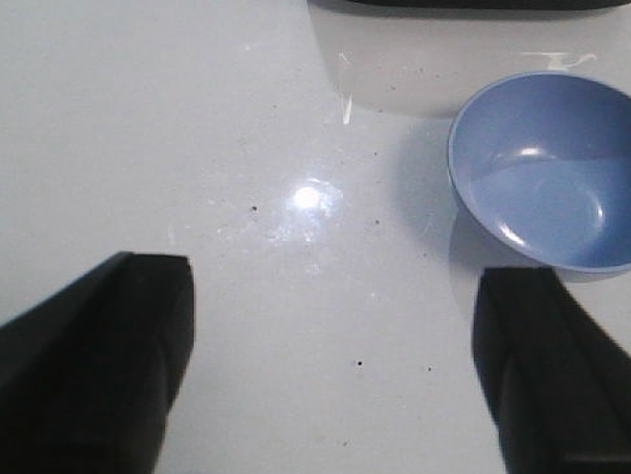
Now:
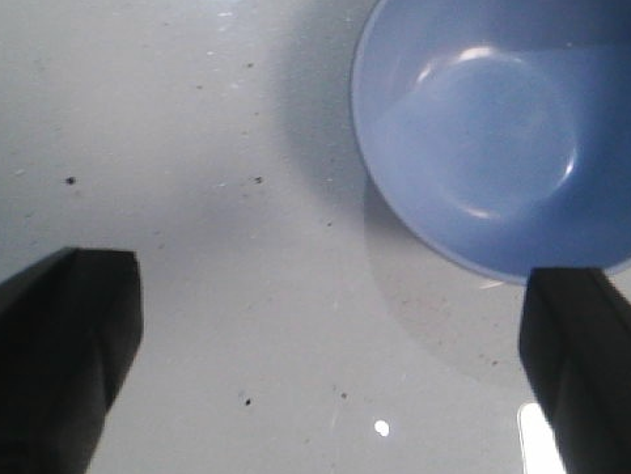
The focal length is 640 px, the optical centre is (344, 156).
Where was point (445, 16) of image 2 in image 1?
[509, 127]
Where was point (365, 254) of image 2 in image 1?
[449, 278]
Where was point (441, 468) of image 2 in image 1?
hidden
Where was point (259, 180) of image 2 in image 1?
[377, 222]
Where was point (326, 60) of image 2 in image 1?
[426, 155]
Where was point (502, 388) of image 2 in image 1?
hidden
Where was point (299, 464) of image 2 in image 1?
[393, 415]
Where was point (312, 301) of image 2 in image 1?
[408, 304]
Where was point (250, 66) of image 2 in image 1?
[375, 154]
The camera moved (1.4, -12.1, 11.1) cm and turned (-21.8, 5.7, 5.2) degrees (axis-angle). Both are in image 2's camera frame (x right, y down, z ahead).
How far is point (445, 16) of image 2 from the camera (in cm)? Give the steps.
Match in image 1: (509, 127)
Lens distortion: small
With the camera's turn undone = (509, 127) rotated by (21.8, -5.7, -5.2) degrees = (440, -144)
Disparity in y = -144 - 16 = -160 px
Pixels from centre = -144 - 156 = -300 px
Depth = (focal length × move down - pixels from centre × move ahead) / disparity = (640 × (-12.1) - (-300) × 11.1) / (-160) = (-7744 - (-3330)) / (-160) = -4414 / (-160) = 27.6 cm
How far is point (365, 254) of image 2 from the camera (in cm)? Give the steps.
Match in image 1: (449, 278)
Lens distortion: small
With the camera's turn undone = (449, 278) rotated by (21.8, -5.7, -5.2) degrees = (383, 25)
Disparity in y = 25 - 254 = -229 px
Pixels from centre = 25 - 156 = -131 px
Depth = (focal length × move down - pixels from centre × move ahead) / disparity = (640 × (-12.1) - (-131) × 11.1) / (-229) = (-7744 - (-1454.1)) / (-229) = -6289.9 / (-229) = 27.5 cm
